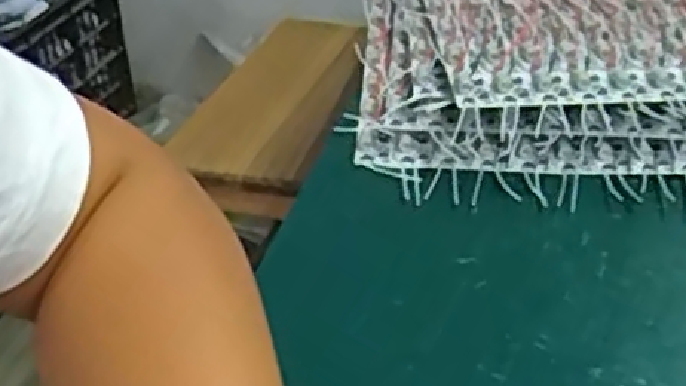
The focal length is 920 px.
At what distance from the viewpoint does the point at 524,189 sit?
0.482 metres

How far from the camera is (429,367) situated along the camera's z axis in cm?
38.9

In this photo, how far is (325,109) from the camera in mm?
1054

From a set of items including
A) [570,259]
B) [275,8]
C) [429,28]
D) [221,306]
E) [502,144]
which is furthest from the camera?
[275,8]

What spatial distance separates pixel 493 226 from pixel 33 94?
240mm

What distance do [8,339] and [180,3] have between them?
0.620m

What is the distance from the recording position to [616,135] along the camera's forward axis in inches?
19.69

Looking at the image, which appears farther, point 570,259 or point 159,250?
point 570,259

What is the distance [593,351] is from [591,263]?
0.063m

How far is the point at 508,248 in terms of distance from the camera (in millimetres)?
444

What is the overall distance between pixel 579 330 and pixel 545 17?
24.0 cm

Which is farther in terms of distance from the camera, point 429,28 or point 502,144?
point 429,28

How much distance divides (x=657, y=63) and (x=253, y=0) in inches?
43.84

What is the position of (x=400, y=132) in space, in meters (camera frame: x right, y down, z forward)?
(0.033, -0.034, 0.520)

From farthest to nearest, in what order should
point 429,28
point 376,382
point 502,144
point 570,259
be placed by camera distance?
1. point 429,28
2. point 502,144
3. point 570,259
4. point 376,382

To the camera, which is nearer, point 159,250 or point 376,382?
point 159,250

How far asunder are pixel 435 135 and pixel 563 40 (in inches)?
4.12

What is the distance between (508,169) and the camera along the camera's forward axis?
1.675 feet

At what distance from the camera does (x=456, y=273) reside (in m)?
0.434

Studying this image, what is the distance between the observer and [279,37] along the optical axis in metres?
1.153

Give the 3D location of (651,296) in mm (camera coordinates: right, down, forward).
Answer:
(143, 48, 416)

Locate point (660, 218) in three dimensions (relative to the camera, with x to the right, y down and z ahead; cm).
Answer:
(16.4, 1.3, 46.3)

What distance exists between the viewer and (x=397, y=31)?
61.8cm
